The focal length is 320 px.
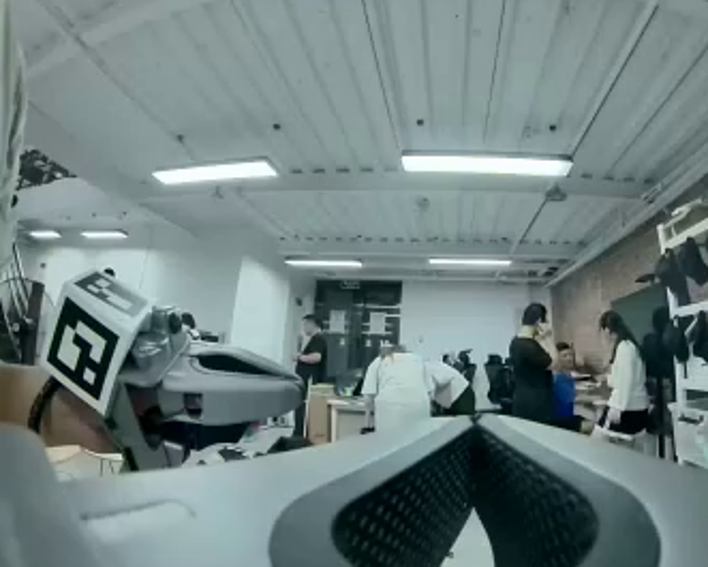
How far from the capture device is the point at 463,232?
422.0 cm

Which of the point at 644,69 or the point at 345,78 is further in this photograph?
the point at 345,78

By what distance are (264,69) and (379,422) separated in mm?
2489

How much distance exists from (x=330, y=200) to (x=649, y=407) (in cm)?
381.9

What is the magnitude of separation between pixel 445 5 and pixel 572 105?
1118mm

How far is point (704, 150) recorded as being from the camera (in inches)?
48.14

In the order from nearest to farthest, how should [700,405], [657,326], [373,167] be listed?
[700,405] < [657,326] < [373,167]

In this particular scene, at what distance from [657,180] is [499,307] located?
2.882 metres

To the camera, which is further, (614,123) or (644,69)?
(614,123)

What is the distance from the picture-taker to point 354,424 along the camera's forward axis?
114.79 inches

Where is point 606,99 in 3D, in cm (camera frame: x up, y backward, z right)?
(126.0, -150.3, 158.3)

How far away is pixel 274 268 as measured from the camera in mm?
5444

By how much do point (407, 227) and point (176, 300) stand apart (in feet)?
11.616

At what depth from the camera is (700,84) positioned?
1027mm

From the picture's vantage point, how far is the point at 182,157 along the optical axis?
10.740 feet

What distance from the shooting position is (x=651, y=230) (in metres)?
2.101

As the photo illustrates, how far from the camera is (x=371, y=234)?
476.9 centimetres

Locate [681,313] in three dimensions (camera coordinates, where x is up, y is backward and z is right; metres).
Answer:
(-0.200, -1.131, 1.683)

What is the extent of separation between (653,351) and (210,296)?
5218mm

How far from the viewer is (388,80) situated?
193.2cm

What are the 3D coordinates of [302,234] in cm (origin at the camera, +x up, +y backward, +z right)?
(73.6, -512.7, -79.2)

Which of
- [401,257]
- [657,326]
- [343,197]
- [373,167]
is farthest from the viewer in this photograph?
[401,257]

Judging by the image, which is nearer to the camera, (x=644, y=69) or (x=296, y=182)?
(x=644, y=69)
